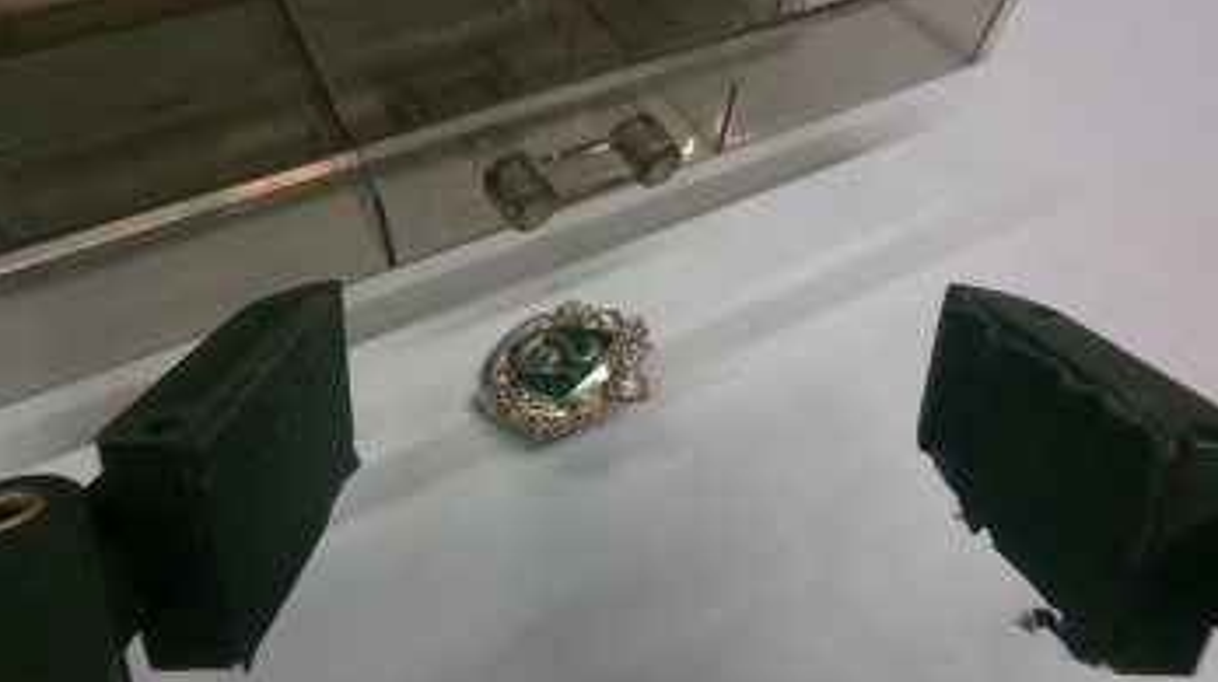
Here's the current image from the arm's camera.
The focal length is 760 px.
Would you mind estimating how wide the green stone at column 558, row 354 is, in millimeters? Approximately 19 millimeters
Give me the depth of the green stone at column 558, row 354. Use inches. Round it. Approximately 6 inches
